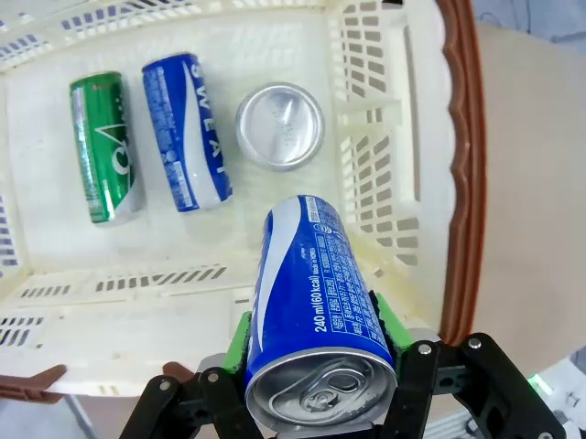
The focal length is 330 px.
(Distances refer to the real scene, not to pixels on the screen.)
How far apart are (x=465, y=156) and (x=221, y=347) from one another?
0.507 feet

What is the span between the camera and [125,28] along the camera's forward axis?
0.828ft

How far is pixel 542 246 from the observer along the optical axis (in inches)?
15.70

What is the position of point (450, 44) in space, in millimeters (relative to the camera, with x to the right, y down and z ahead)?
(66, -77, 116)

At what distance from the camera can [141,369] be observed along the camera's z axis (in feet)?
0.495

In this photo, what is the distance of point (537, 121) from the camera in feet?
1.144

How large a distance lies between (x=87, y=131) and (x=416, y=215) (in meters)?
0.258

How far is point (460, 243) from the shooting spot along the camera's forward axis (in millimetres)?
137

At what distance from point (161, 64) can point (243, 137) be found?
0.126m

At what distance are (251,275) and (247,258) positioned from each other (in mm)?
43

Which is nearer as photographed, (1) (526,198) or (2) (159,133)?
(2) (159,133)

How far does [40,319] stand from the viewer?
20.1 cm

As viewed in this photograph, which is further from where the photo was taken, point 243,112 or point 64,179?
point 64,179

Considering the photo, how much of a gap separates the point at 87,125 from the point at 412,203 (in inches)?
10.06

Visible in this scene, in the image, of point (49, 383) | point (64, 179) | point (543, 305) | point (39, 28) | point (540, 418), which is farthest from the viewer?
point (543, 305)

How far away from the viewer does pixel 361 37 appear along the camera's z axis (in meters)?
0.212

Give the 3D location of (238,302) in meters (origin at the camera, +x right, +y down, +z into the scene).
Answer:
(-0.038, 0.054, 0.223)

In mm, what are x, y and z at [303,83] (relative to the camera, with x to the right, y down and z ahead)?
(9, -134, 296)

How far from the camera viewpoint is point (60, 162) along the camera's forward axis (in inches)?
10.91

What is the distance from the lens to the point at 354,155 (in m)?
0.273

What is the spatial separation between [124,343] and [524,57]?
52.6cm

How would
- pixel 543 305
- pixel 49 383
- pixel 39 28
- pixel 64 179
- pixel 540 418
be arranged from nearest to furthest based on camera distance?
pixel 540 418, pixel 49 383, pixel 39 28, pixel 64 179, pixel 543 305
